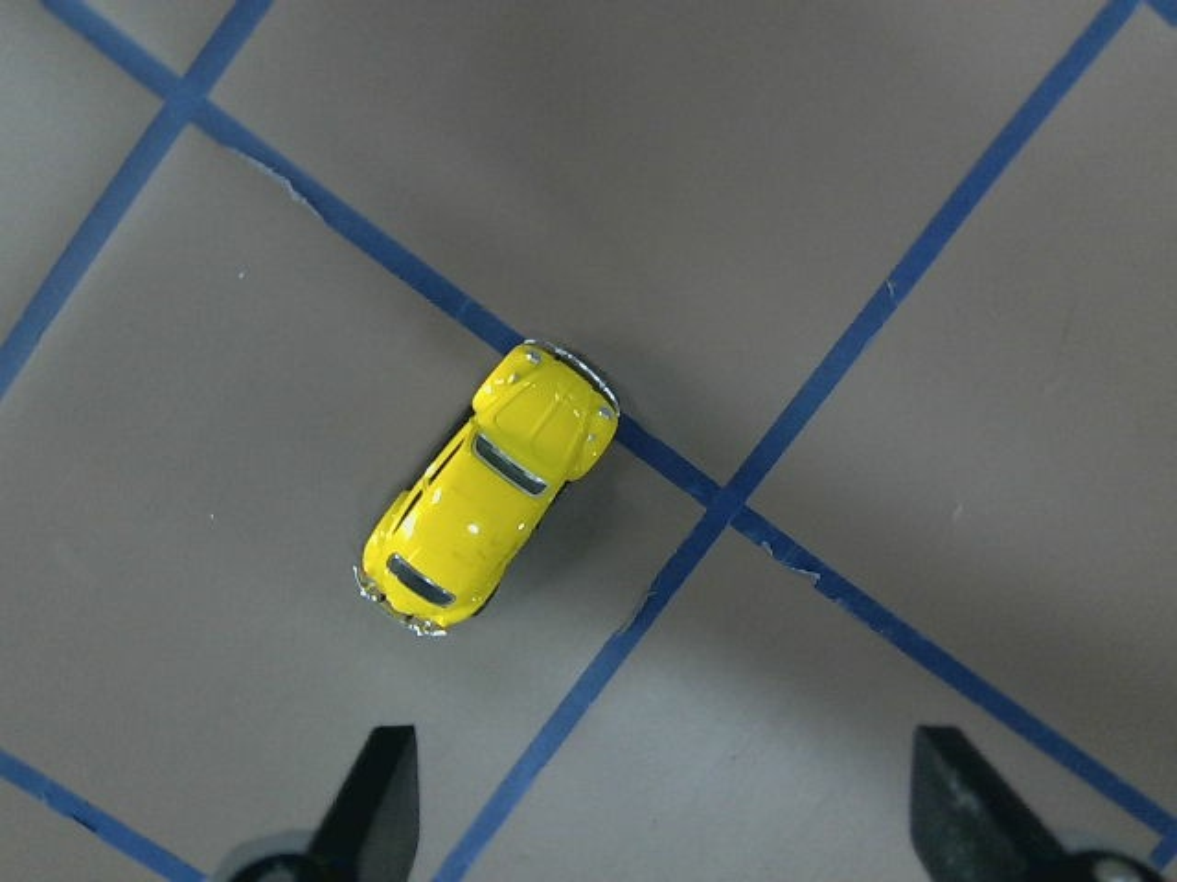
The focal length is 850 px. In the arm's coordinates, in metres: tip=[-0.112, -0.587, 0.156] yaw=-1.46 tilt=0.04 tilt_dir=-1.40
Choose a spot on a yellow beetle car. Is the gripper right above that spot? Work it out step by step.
Yellow beetle car: pixel (482, 498)
Going straight down, the gripper lands at: (610, 547)
Error right in the picture ≈ -0.043 m
Error up in the picture ≈ 0.028 m
Picture right, in the arm's axes = (cos(yaw), sin(yaw)) = (cos(-1.46), sin(-1.46)) = (0.111, -0.994)
Picture up, in the arm's axes = (-sin(yaw), cos(yaw)) = (0.994, 0.111)
Move = error right × picture right + error up × picture up = -0.043 × (0.111, -0.994) + 0.028 × (0.994, 0.111) = (0.023, 0.046) m
Goal = tip + move = (-0.112, -0.587) + (0.023, 0.046) = (-0.089, -0.541) m
Distance to move = √(0.023² + 0.046²) = 0.051 m
Lined up (within 0.02 m)? 0.051 ≥ 0.02, so no
